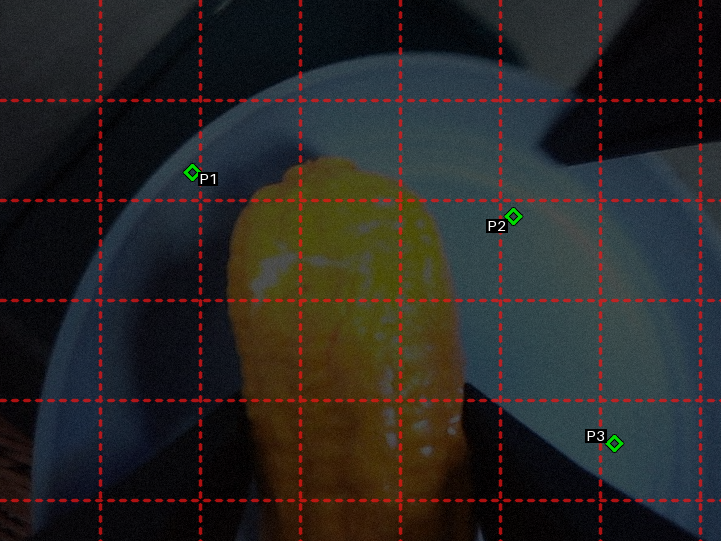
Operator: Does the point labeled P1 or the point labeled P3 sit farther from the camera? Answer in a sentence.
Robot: The point labeled P3 is further away.
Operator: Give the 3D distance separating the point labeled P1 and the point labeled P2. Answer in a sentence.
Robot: I'd say 10.0 cm.
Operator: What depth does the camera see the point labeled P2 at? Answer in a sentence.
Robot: The point labeled P2 sits about 17.7 cm away.
